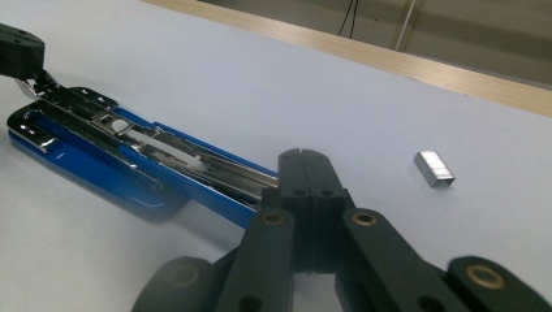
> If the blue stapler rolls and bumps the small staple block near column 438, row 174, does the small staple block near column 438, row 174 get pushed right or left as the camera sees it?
right
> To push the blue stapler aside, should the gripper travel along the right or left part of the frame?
left
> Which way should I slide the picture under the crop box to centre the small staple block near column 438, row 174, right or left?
left
